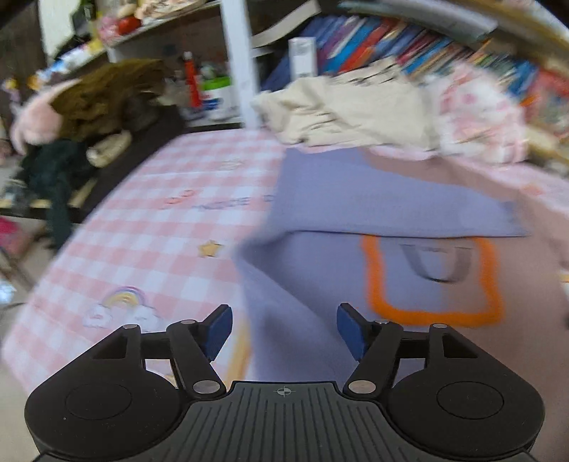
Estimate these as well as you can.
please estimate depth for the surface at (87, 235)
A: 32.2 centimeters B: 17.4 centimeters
A
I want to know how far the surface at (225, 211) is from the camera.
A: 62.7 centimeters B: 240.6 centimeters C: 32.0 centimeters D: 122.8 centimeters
C
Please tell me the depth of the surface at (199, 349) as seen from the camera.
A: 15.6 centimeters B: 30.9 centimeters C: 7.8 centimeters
C
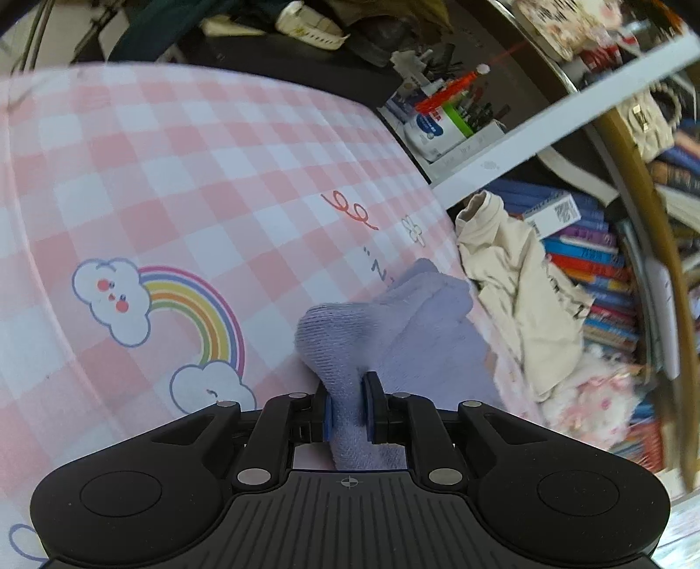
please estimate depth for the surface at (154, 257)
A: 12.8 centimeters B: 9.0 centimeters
A
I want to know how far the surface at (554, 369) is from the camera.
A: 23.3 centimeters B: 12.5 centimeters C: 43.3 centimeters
C
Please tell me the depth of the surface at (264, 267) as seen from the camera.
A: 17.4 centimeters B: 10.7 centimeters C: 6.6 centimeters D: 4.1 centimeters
A
